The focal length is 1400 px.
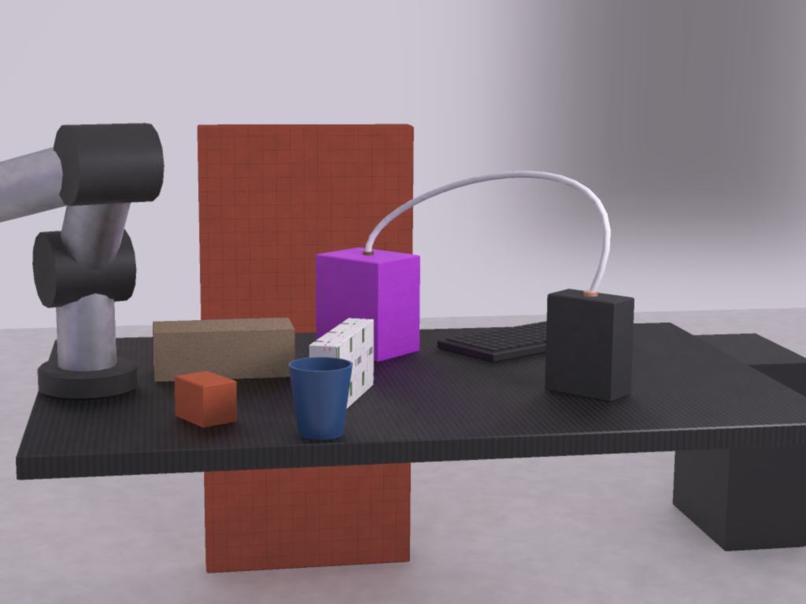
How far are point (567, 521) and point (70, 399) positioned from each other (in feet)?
7.112

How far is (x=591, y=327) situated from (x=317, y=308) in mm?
488

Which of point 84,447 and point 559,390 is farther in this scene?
point 559,390

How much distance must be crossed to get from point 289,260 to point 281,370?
1296mm

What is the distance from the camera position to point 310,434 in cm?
172.3

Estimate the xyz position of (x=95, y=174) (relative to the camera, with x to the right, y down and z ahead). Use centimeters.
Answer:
(-38.6, -16.1, 175.5)

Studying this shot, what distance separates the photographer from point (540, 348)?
7.235 ft

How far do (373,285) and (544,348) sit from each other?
29.9 centimetres

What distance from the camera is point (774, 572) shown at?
345.9 cm

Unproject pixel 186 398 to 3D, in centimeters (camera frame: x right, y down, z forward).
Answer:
(-27.7, 12.4, 179.3)

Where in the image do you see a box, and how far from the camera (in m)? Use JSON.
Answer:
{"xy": [223, 348], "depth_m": 2.014}

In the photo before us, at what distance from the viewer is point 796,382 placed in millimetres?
3541

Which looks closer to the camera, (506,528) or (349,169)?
(349,169)

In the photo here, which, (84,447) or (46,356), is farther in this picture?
(46,356)

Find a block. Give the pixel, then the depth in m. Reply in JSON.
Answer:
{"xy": [205, 399], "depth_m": 1.763}

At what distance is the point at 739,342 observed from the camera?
12.382ft

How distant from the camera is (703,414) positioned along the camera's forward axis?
185.6 centimetres

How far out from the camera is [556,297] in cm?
194.3

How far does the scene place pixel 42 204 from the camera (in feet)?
6.045
